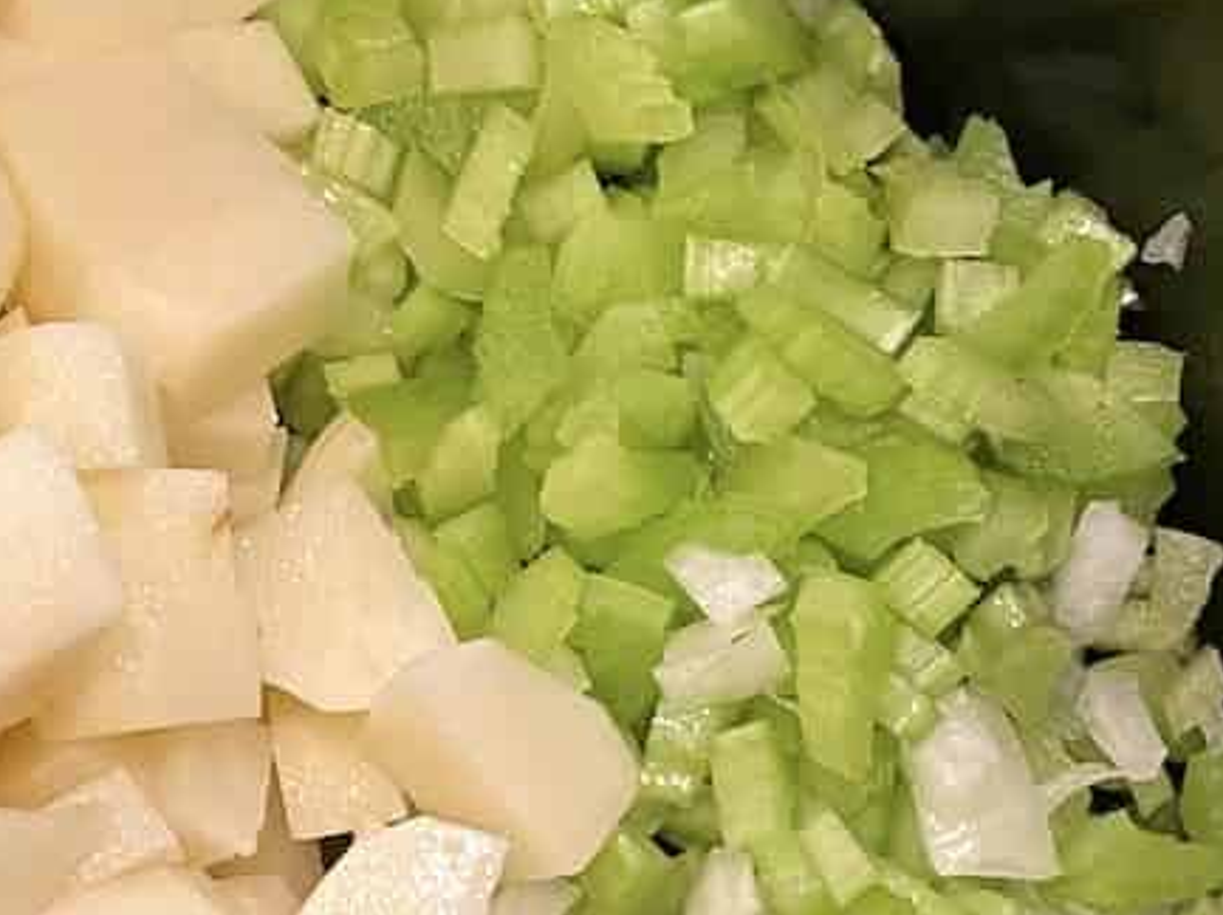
width of the diced potato near x=165, y=221? Reply in plain English.
Answer:
2.3cm, roughly.
Estimate the physical length of the diced potato near x=165, y=221 from the picture. Reply in plain English.
Answer:
About 3.6cm, I think.
